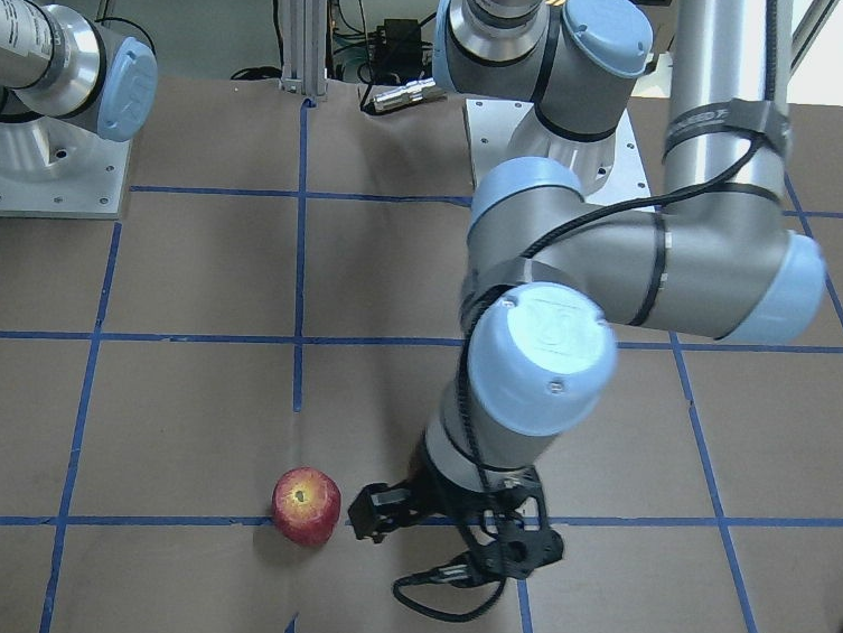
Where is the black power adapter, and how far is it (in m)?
(397, 43), 2.219 m
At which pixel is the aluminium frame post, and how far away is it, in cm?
(303, 18), 108.8 cm
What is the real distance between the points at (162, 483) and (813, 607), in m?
0.72
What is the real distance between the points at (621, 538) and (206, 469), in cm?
46.9
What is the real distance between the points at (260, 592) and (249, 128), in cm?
69.8
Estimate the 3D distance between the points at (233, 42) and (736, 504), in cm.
199.9
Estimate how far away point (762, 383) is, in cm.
97.3
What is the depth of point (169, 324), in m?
0.98
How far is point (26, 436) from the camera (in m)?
0.89
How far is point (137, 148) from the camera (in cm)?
111.4
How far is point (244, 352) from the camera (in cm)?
95.9
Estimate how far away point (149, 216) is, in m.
1.06
